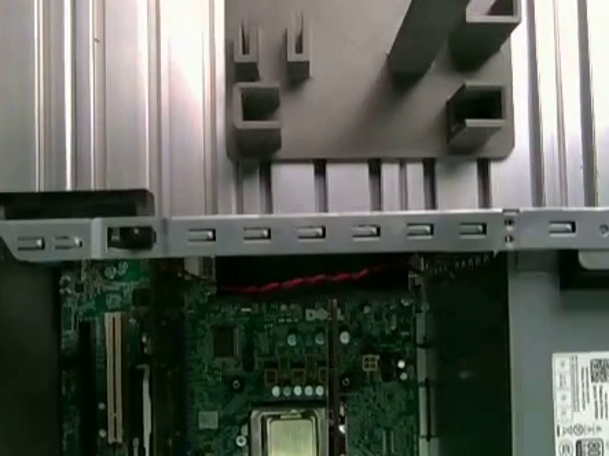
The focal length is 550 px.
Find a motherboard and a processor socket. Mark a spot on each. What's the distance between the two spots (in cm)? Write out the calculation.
Motherboard: pixel (263, 370), depth ≈ 37.5 cm
Processor socket: pixel (286, 437), depth ≈ 36.8 cm
Gap in the image plane ≈ 4.7 cm
Depth gap = 37.5 - 36.8 = 0.7 cm
Distance = sqrt(gap in the image plane^2 + depth gap^2) = sqrt(4.7^2 + 0.7^2) = 4.8 cm
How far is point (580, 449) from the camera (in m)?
0.235
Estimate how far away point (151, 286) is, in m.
0.309
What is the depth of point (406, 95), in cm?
39.1
